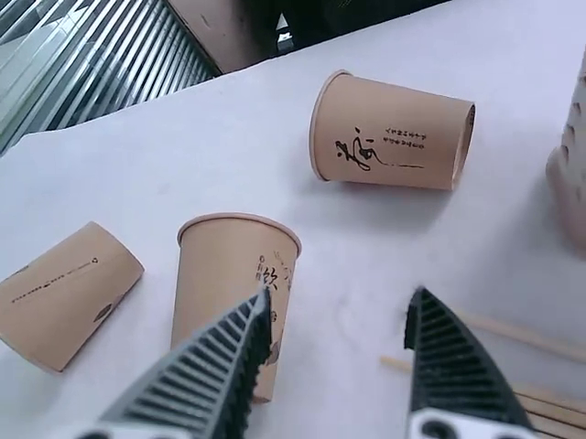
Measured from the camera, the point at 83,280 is 28 cm away.
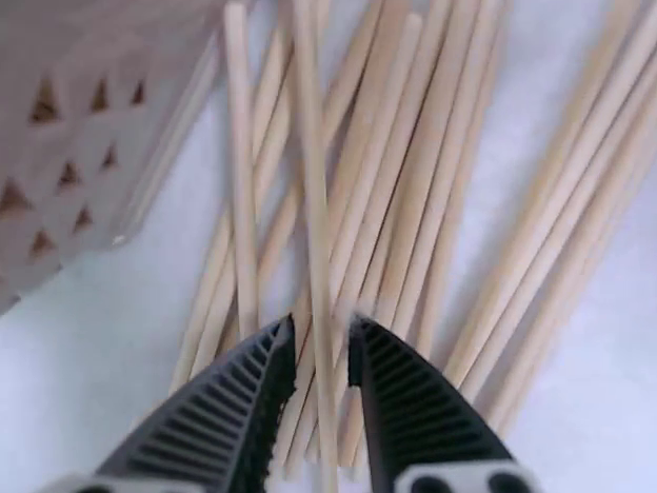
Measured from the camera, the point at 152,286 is 15 cm away.
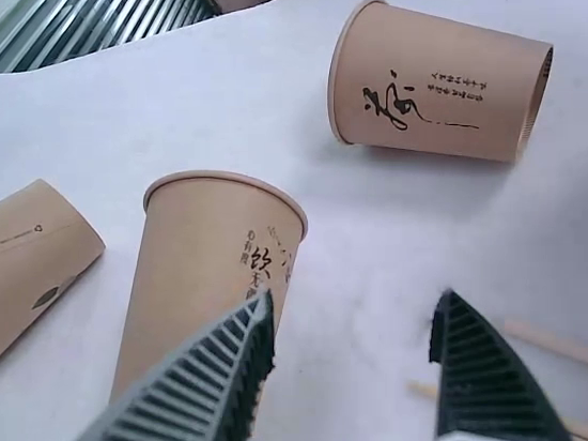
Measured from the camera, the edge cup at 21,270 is 25 cm away.
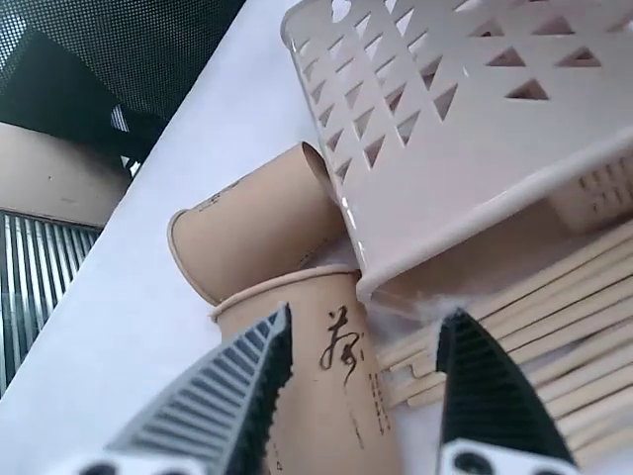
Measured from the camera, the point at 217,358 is 11 cm away.
